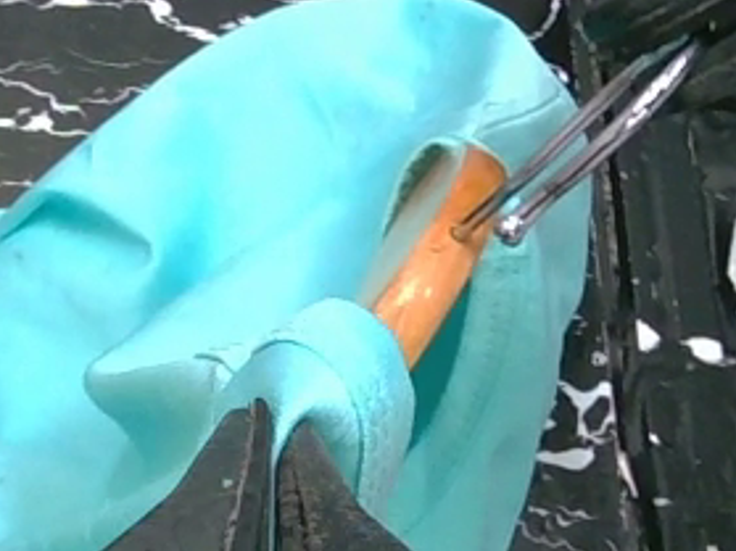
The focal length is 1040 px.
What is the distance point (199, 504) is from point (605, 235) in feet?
1.274

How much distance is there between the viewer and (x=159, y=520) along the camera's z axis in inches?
3.99

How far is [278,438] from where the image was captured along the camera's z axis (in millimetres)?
137

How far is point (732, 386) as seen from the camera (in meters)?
0.457

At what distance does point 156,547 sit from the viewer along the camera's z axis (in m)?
0.094

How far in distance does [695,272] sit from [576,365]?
0.081 metres

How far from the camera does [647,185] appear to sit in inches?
19.37

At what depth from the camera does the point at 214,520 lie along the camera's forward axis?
0.333 feet

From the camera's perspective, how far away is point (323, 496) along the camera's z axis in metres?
0.109

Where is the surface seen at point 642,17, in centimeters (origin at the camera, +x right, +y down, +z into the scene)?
(3.2, -3.1, 12.7)

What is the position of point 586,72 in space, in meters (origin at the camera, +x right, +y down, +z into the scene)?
(0.104, -0.097, 0.511)

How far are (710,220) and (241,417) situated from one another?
15.48 inches

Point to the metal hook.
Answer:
(594, 130)

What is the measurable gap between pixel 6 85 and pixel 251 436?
335 millimetres

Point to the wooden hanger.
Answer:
(431, 270)

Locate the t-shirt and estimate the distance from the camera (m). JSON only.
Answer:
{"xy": [40, 336], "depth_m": 0.385}

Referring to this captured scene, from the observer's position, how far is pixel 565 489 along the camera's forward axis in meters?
0.413
